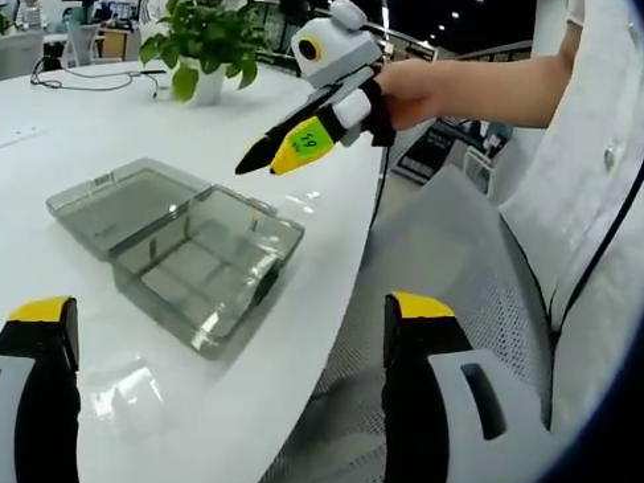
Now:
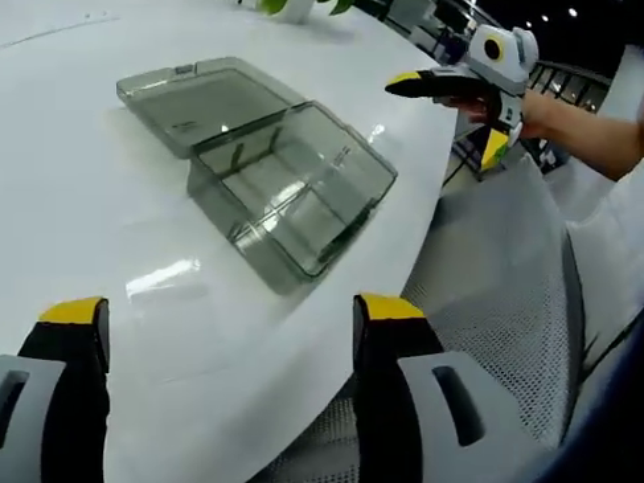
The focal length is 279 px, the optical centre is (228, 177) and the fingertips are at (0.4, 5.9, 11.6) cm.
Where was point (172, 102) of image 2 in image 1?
[94, 212]
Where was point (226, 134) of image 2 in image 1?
[137, 234]
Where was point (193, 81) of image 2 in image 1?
[112, 188]
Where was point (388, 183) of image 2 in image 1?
[295, 240]
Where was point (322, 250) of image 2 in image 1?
[242, 314]
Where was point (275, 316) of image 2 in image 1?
[210, 379]
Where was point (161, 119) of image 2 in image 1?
[85, 229]
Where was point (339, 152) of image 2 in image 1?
[249, 225]
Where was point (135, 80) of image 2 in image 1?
[61, 195]
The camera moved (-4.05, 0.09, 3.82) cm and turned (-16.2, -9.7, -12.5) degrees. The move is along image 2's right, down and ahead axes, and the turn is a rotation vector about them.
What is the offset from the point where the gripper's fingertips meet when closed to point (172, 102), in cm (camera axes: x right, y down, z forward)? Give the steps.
Same point in image 1: (94, 212)
Lens distortion: too large to triangulate
Depth by eye ≈ 24.8 cm
Right of the camera ≈ -5.2 cm
Down from the camera ≈ -6.9 cm
Offset = (right, down, depth) - fingertips = (-5.2, -6.9, 24.8) - (0.4, 5.9, 11.6) = (-5.6, -12.8, 13.2) cm
Between the fingers? no
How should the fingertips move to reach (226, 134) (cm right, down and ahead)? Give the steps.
Same point in image 1: (137, 234)
Lens distortion: too large to triangulate
Depth by eye ≈ 21.1 cm
Right of the camera = (x - centre x) * depth / focal length = (226 - 228) * 21.1 / 279 = -0.2 cm
Down from the camera = (y - centre y) * depth / focal length = (134 - 177) * 21.1 / 279 = -3.3 cm
Offset = (right, down, depth) - fingertips = (-0.2, -3.3, 21.1) - (0.4, 5.9, 11.6) = (-0.6, -9.2, 9.5) cm
Between the fingers? no
